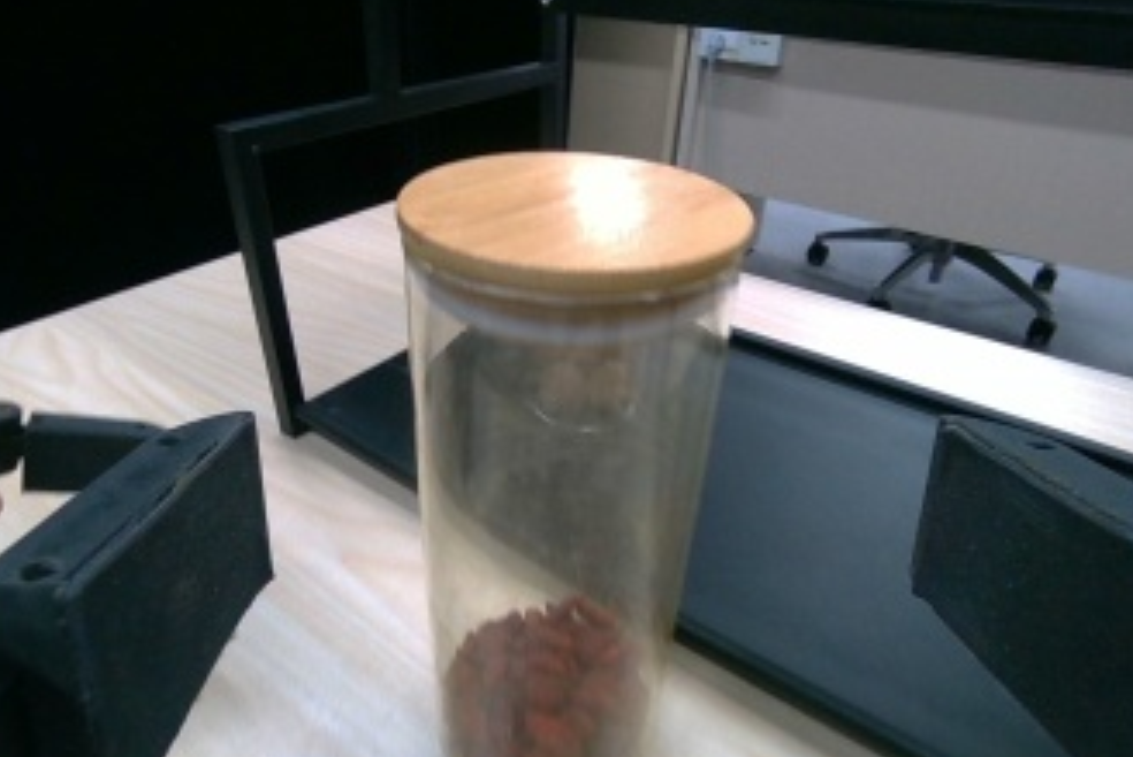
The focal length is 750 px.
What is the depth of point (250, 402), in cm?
36.7
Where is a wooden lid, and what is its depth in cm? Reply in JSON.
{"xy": [550, 222], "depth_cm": 13.3}
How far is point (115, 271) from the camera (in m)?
1.019
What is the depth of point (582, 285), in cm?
11.8
